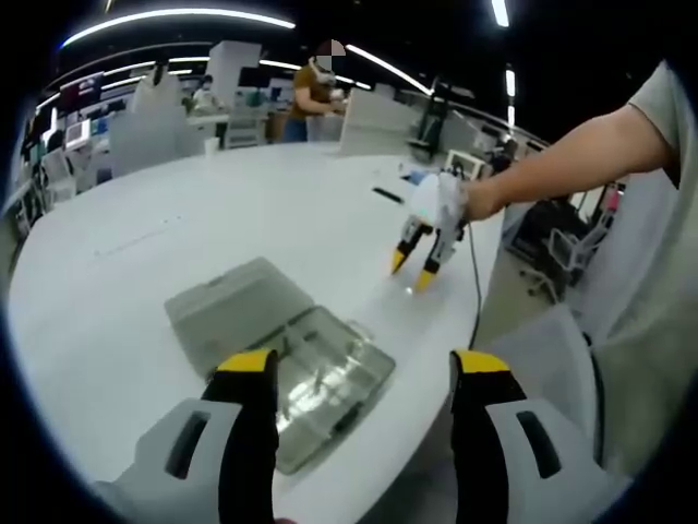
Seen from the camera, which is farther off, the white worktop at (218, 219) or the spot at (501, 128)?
The spot at (501, 128).
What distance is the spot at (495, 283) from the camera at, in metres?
~2.13 m.
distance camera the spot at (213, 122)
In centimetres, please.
~196 cm.
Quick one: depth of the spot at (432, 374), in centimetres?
~27 cm.
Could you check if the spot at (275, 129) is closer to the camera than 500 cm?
Yep.
